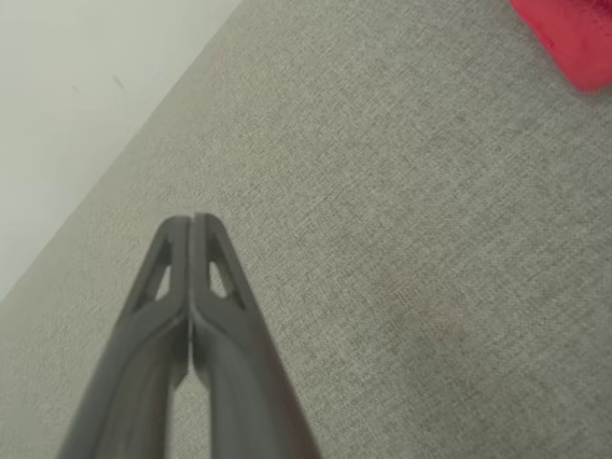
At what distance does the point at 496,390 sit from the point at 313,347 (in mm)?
65

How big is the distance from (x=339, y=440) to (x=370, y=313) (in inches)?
1.67

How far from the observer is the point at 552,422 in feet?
0.461

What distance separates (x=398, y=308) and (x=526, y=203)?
50 mm

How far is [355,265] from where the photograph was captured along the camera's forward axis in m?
0.202

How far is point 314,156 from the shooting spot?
0.245m

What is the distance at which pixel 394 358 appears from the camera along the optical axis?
17.4 cm

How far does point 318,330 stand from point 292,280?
2.8cm

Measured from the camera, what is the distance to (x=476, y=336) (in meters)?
0.162

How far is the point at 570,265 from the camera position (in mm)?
155

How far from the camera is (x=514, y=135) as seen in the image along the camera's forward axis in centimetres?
18.6

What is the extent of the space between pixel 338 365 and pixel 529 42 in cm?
13.0

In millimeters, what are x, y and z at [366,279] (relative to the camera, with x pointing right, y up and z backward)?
(21, -18, -196)

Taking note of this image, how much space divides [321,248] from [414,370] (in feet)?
0.214

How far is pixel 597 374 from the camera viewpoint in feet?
0.458

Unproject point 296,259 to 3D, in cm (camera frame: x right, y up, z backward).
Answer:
(-0.4, -1.2, -22.3)

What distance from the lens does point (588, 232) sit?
0.156m

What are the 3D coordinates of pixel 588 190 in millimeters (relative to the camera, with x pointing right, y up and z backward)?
(77, 11, -161)
